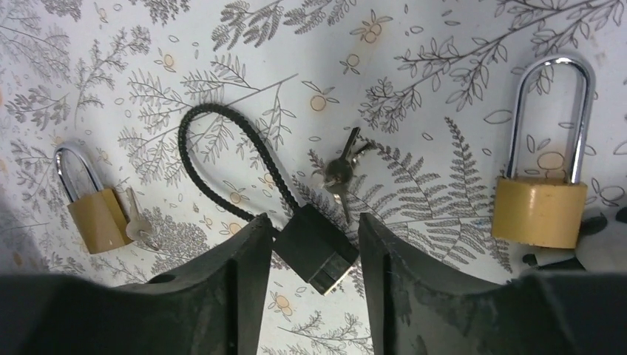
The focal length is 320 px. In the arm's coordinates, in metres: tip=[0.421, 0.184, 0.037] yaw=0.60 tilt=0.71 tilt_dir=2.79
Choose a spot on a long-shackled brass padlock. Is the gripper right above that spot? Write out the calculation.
Long-shackled brass padlock: pixel (540, 211)
Going straight down, the gripper lands at: (341, 198)
Error right in the picture ≈ 0.089 m
Error up in the picture ≈ 0.013 m (as if seen from straight overhead; perspective puts the point's pixel below the landing spot)
Picture right, in the arm's axes = (cos(yaw), sin(yaw)) = (cos(0.60), sin(0.60)) = (0.825, 0.565)
Picture up, in the arm's axes = (-sin(yaw), cos(yaw)) = (-0.565, 0.825)
Move = error right · picture right + error up · picture up = 0.089 · (0.825, 0.565) + 0.013 · (-0.565, 0.825) = (0.066, 0.061) m
New position = tip + move = (0.421, 0.184) + (0.066, 0.061) = (0.487, 0.245) m
Length of the move = √(0.066² + 0.061²) = 0.090 m
Lined up (within 0.02 m)? 0.090 ≥ 0.02, so no
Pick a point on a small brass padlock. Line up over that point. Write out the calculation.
Small brass padlock: pixel (92, 216)
Going straight down, the gripper lands at: (341, 198)
Error right in the picture ≈ -0.221 m
Error up in the picture ≈ -0.048 m
Picture right, in the arm's axes = (cos(yaw), sin(yaw)) = (cos(0.60), sin(0.60)) = (0.825, 0.565)
Picture up, in the arm's axes = (-sin(yaw), cos(yaw)) = (-0.565, 0.825)
Move = error right · picture right + error up · picture up = -0.221 · (0.825, 0.565) + (-0.048) · (-0.565, 0.825) = (-0.155, -0.164) m
New position = tip + move = (0.421, 0.184) + (-0.155, -0.164) = (0.266, 0.020) m
Length of the move = √((-0.155)² + (-0.164)²) = 0.226 m
Lined up before the move (within 0.02 m)? 0.226 ≥ 0.02, so no
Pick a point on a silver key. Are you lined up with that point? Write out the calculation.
Silver key: pixel (136, 217)
Going straight down, the gripper lands at: (341, 198)
Error right in the picture ≈ -0.184 m
Error up in the picture ≈ -0.048 m
Picture right, in the arm's axes = (cos(yaw), sin(yaw)) = (cos(0.60), sin(0.60)) = (0.825, 0.565)
Picture up, in the arm's axes = (-sin(yaw), cos(yaw)) = (-0.565, 0.825)
Move = error right · picture right + error up · picture up = -0.184 · (0.825, 0.565) + (-0.048) · (-0.565, 0.825) = (-0.125, -0.144) m
New position = tip + move = (0.421, 0.184) + (-0.125, -0.144) = (0.296, 0.040) m
Length of the move = √((-0.125)² + (-0.144)²) = 0.191 m
Lined up (within 0.02 m)? 0.191 ≥ 0.02, so no
